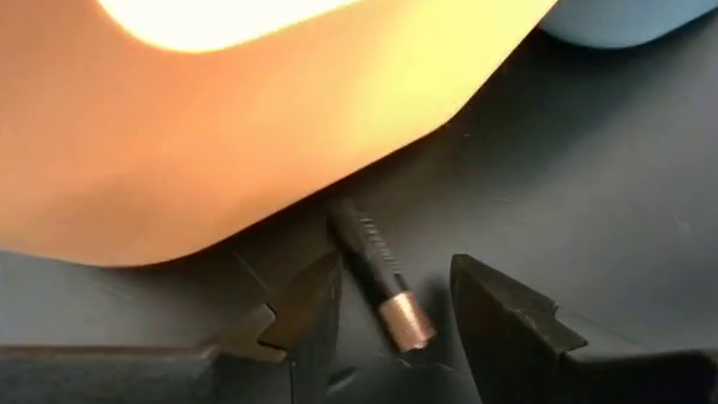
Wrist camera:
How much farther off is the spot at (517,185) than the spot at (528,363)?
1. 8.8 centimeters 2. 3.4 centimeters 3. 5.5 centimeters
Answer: 1
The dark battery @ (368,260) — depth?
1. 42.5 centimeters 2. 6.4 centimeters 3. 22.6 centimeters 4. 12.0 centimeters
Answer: 4
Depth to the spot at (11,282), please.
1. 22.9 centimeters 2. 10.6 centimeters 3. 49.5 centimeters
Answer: 2
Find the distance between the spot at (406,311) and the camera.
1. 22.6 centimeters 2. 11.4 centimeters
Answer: 2
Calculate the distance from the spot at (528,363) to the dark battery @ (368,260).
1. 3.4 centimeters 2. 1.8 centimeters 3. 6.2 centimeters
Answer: 3
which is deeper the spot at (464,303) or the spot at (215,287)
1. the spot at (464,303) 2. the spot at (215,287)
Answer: 2
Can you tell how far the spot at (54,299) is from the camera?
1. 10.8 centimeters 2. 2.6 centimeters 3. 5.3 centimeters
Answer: 1
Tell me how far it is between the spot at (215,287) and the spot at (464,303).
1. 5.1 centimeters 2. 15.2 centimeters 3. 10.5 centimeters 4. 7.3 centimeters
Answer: 4
